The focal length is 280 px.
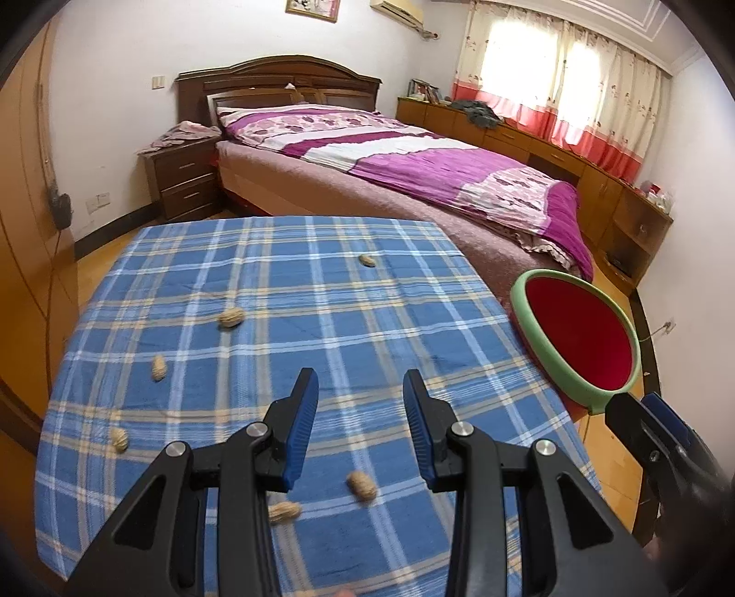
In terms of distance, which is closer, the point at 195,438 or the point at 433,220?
the point at 195,438

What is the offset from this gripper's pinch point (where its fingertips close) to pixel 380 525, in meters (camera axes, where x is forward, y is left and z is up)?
(0.023, -0.012, -0.122)

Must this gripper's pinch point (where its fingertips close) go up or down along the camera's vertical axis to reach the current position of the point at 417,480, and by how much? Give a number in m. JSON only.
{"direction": "down", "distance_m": 0.100}

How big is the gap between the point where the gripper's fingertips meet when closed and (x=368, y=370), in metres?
0.128

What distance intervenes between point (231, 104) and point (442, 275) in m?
1.939

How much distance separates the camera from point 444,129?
2.688 meters

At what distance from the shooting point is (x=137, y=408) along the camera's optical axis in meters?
0.179

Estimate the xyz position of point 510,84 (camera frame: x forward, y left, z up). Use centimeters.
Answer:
(217.9, -168.1, 251.8)

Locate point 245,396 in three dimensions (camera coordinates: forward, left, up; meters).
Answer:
(0.216, 0.101, -0.079)

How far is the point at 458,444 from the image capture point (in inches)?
2.84

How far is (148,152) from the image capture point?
3.574ft

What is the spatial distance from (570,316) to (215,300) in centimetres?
55.7

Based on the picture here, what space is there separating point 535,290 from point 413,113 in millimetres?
3339

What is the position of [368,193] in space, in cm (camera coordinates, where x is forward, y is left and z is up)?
(90.7, -1.3, 37.3)

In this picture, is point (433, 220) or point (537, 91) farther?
point (537, 91)

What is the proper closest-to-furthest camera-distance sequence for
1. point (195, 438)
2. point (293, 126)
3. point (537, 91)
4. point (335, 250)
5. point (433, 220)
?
point (195, 438) → point (335, 250) → point (433, 220) → point (293, 126) → point (537, 91)

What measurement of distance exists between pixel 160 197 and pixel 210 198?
13.42 inches

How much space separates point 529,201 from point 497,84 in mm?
2662

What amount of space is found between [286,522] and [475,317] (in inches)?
11.72

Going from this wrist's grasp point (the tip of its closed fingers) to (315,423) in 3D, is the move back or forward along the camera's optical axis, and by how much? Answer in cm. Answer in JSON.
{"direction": "forward", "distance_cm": 7.9}

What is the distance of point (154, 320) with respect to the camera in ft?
0.833

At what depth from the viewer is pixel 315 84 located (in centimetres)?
186.0

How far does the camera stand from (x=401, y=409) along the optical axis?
0.228 meters

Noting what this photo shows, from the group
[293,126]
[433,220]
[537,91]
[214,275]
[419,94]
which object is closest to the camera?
[214,275]

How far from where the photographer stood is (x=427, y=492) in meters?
0.175

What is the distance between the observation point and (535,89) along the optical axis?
2.016 meters

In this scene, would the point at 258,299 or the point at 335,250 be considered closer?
the point at 258,299
